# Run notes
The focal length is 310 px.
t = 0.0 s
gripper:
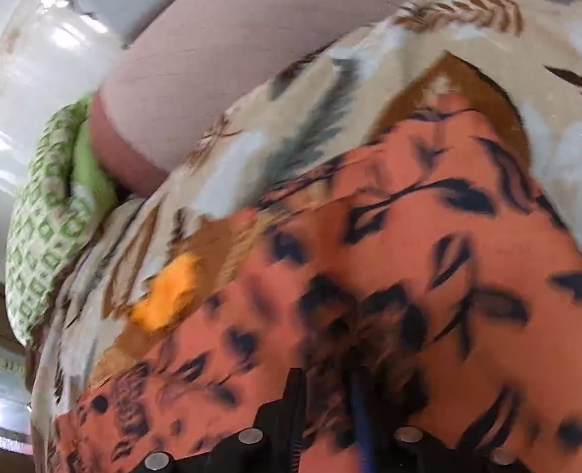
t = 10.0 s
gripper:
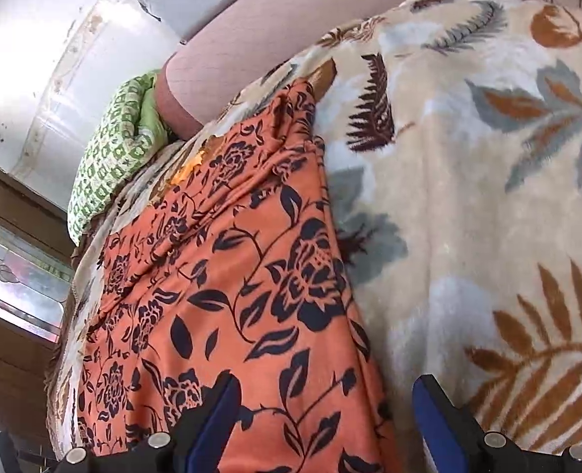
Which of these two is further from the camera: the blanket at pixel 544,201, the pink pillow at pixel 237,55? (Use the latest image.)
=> the pink pillow
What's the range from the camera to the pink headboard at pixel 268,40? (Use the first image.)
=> roughly 14.7 in
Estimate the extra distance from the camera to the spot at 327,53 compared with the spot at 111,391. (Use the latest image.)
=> roughly 5.8 in
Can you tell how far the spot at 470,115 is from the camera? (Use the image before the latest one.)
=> roughly 5.7 in
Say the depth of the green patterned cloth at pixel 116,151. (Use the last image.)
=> roughly 27.9 in
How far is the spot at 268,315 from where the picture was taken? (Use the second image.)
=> roughly 7.5 in
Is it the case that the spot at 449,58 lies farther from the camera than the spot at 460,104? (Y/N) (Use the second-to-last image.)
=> Y
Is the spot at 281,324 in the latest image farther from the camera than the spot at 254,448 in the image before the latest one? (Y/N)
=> Y
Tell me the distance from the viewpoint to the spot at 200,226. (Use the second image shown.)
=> roughly 14.2 in
